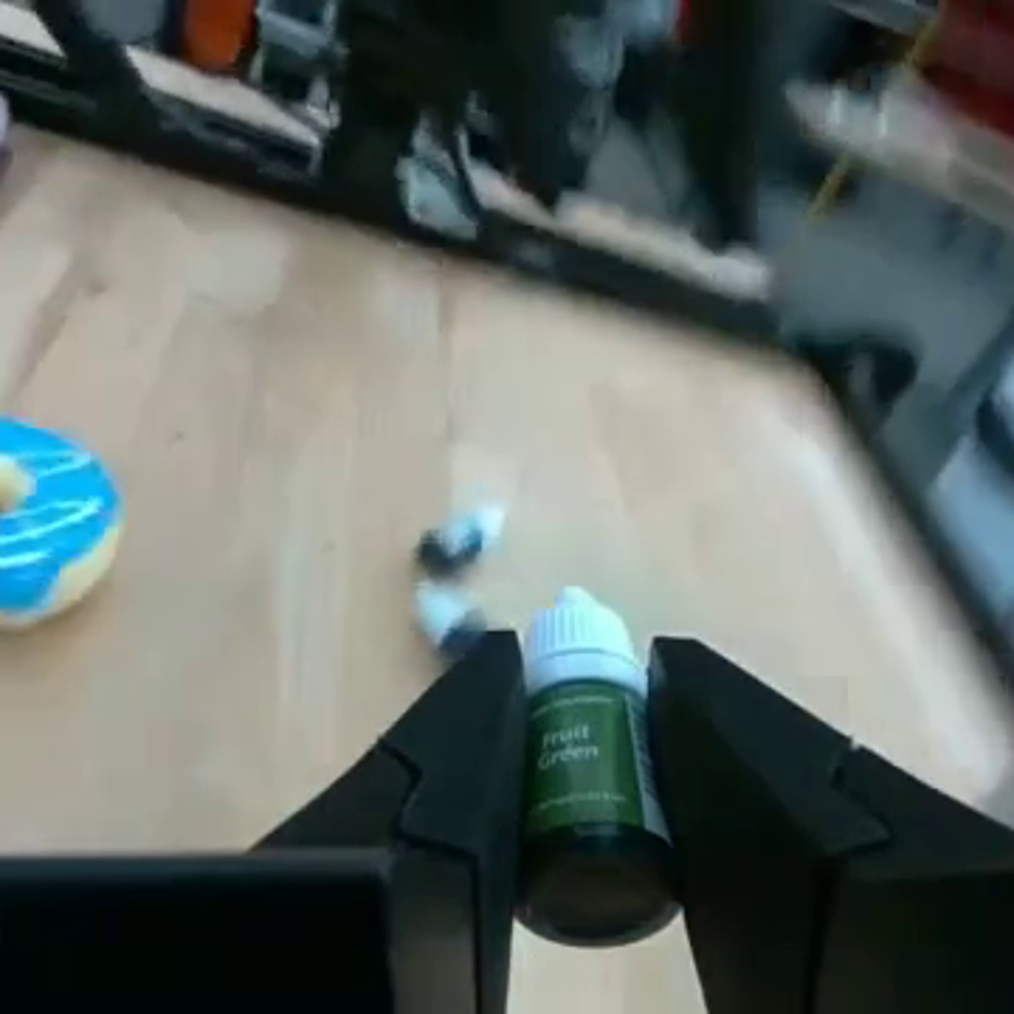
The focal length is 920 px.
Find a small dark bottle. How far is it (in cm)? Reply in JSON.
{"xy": [595, 857], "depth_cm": 8.8}
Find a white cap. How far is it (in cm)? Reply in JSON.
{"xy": [578, 637], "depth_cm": 11.2}
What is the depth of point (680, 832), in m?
0.089
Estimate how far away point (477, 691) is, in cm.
8.8
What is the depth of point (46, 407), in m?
0.369
